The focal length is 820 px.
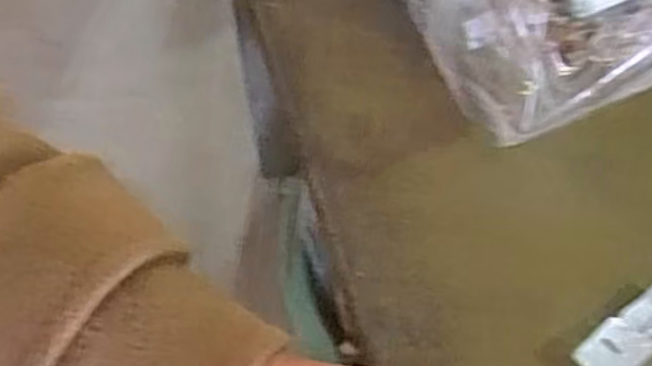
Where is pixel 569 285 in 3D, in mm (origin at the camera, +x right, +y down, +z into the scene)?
(102, 43, 340)

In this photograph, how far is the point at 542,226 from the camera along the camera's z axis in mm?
352

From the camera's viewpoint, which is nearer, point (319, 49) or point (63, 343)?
point (63, 343)

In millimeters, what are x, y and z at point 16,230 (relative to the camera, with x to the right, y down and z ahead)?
(-93, 14, 250)

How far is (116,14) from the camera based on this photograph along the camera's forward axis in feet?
4.291

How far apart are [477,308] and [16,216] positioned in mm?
182

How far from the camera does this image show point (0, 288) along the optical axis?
23.9cm

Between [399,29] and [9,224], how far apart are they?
0.724 ft

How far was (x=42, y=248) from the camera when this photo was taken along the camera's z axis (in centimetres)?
24.8

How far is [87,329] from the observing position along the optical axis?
238 millimetres

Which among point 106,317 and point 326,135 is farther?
point 326,135

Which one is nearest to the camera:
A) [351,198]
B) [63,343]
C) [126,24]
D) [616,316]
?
[63,343]

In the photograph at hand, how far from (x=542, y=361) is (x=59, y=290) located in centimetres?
19.0

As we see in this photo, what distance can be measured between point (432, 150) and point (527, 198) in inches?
1.87

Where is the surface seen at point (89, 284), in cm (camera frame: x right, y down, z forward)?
(-6.9, 3.0, 24.1)

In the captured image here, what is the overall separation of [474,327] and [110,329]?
0.512 ft

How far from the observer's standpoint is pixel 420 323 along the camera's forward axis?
13.17 inches

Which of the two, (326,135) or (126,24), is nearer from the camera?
(326,135)

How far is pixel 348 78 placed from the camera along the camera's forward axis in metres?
0.386

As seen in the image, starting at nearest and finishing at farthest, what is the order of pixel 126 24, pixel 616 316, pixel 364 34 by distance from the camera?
pixel 616 316
pixel 364 34
pixel 126 24

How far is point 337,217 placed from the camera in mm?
357

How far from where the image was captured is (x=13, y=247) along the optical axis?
246mm

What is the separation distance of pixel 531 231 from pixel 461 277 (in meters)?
0.038
